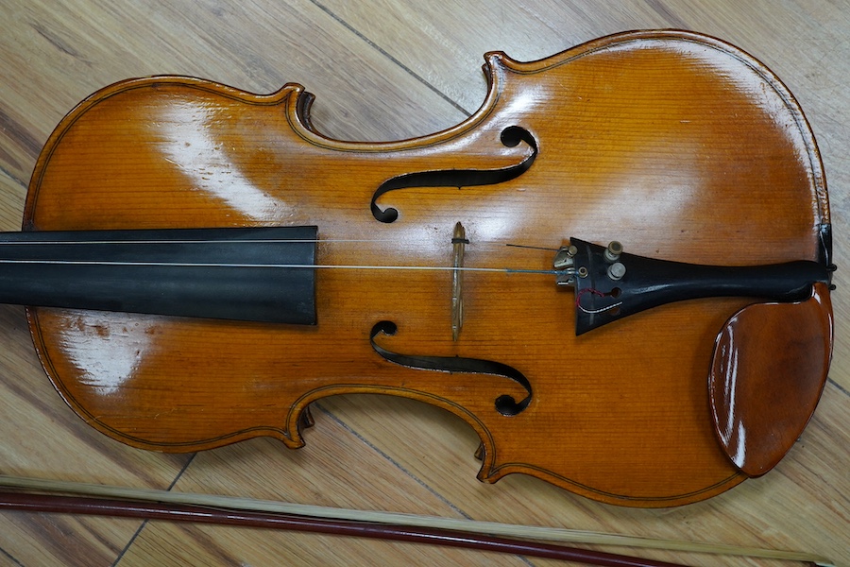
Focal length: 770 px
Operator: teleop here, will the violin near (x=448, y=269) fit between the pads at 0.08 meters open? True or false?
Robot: False
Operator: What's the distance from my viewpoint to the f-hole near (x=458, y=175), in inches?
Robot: 13.3 inches
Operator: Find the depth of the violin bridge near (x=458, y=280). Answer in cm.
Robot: 32.7 centimeters
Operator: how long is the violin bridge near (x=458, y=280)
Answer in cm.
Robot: 5.0 centimeters
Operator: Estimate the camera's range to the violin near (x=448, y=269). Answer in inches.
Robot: 13.0 inches
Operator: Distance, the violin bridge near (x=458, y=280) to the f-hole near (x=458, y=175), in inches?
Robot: 1.9 inches
